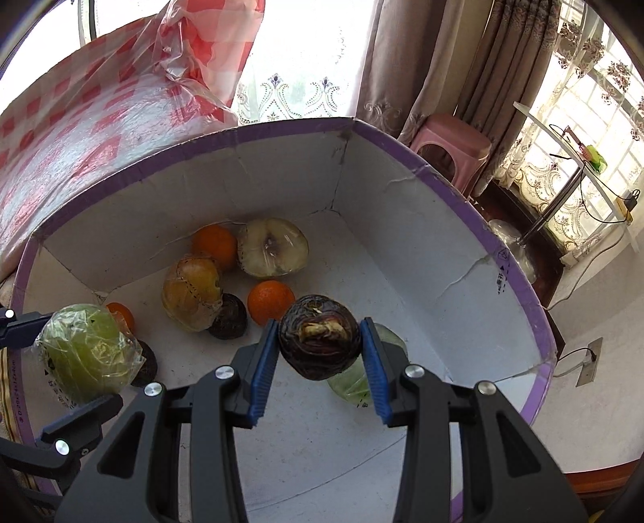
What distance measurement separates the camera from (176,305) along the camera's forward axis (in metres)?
0.160

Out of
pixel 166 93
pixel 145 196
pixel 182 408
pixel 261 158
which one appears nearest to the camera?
pixel 182 408

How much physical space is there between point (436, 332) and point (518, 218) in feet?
5.069

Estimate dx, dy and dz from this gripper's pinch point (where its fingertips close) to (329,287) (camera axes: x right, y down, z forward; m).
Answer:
(0.006, -0.016, 0.099)

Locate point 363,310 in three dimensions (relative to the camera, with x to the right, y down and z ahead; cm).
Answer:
(3.9, 4.1, 22.0)

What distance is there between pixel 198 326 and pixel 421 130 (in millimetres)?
1010

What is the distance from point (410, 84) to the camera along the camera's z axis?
27.63 inches

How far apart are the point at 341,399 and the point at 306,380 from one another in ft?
0.105

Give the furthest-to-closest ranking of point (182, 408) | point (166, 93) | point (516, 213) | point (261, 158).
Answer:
1. point (516, 213)
2. point (166, 93)
3. point (261, 158)
4. point (182, 408)

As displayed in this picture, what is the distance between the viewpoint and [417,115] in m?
0.783

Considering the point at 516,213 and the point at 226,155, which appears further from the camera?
the point at 516,213

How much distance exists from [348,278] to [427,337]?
0.095 meters

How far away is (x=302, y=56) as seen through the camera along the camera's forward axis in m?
0.696

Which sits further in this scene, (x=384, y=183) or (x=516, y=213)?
(x=516, y=213)

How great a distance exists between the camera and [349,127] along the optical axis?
7.45 inches

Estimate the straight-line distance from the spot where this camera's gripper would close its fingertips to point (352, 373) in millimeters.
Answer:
54

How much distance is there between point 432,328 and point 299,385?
12.6 cm

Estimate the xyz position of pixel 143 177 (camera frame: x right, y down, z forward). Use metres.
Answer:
(-0.133, -0.065, 0.142)

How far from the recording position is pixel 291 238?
21.9 cm

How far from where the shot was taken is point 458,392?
2.77 inches

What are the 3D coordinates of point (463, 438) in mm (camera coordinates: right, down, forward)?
(49, 59, 59)

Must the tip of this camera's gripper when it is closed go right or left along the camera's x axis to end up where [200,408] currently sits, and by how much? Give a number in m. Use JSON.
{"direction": "left", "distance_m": 0.037}

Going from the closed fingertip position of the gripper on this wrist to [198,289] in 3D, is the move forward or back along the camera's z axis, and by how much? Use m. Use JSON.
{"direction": "forward", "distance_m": 0.034}

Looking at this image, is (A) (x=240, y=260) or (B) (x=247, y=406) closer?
(B) (x=247, y=406)

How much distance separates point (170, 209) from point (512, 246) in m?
1.497

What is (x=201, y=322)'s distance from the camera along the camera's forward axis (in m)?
0.166

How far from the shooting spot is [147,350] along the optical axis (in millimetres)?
161
